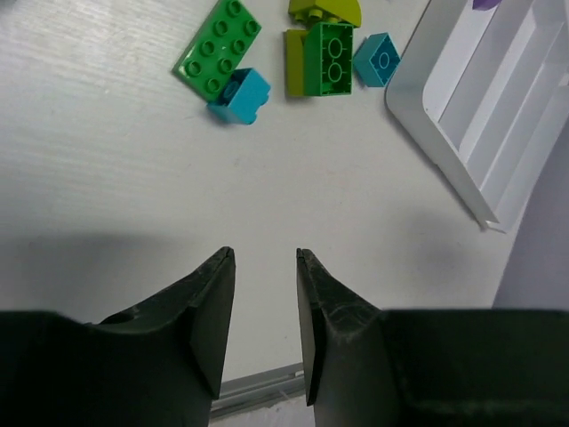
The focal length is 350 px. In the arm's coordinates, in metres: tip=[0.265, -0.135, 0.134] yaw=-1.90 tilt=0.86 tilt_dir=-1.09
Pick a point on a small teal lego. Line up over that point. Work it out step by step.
Small teal lego: pixel (245, 92)
Spot straight below the gripper: (160, 200)
Offset right in the picture ≈ 0.050 m
Offset up in the picture ≈ 0.070 m
Picture right, in the arm's axes = (cos(yaw), sin(yaw)) = (cos(-1.90), sin(-1.90)) = (-0.323, -0.946)
Picture up, in the arm's axes = (-sin(yaw), cos(yaw)) = (0.946, -0.323)
Move = offset right * picture right + offset up * picture up = 0.050 * (-0.323, -0.946) + 0.070 * (0.946, -0.323) = (0.050, -0.070) m
Target = tip + move = (0.265, -0.135) + (0.050, -0.070) = (0.315, -0.205) m
Length of the move = sqrt(0.050^2 + (-0.070)^2) = 0.086 m
Lined up already (within 0.02 m)? 0.086 >= 0.02, so no
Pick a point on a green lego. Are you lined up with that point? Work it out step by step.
Green lego: pixel (214, 53)
Spot straight below the gripper: (160, 200)
Offset right in the picture ≈ 0.040 m
Offset up in the picture ≈ 0.095 m
Picture right, in the arm's axes = (cos(yaw), sin(yaw)) = (cos(-1.90), sin(-1.90)) = (-0.323, -0.946)
Picture up, in the arm's axes = (-sin(yaw), cos(yaw)) = (0.946, -0.323)
Move = offset right * picture right + offset up * picture up = 0.040 * (-0.323, -0.946) + 0.095 * (0.946, -0.323) = (0.077, -0.069) m
Target = tip + move = (0.265, -0.135) + (0.077, -0.069) = (0.342, -0.204) m
Length of the move = sqrt(0.077^2 + (-0.069)^2) = 0.103 m
Lined up (within 0.02 m)? 0.103 >= 0.02, so no
